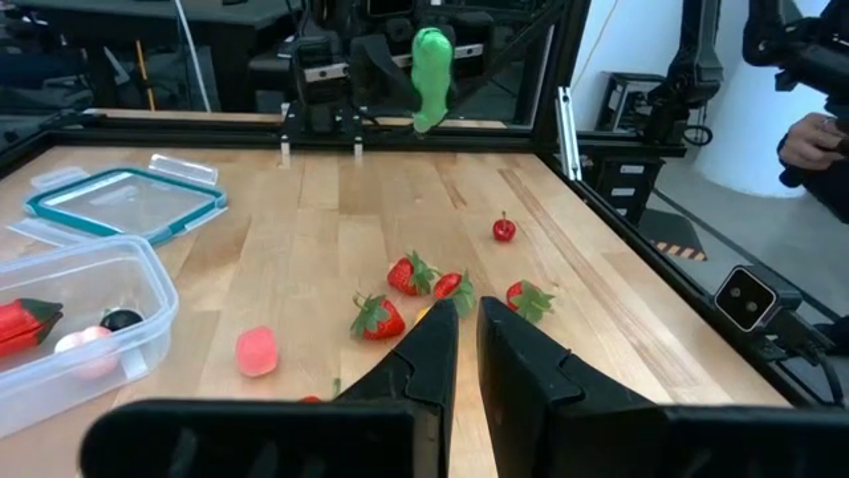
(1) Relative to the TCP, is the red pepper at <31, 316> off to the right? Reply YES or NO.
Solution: NO.
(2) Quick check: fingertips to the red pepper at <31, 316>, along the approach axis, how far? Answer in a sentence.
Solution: Depth-wise, along the approach, the red pepper at <31, 316> lies in front of the fingers by 0.153m.
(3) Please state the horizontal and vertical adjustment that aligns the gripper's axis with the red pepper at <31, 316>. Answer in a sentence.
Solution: To center the red pepper at <31, 316> on the tool axis, the gripper moves 0.276m left and 0.088m down.
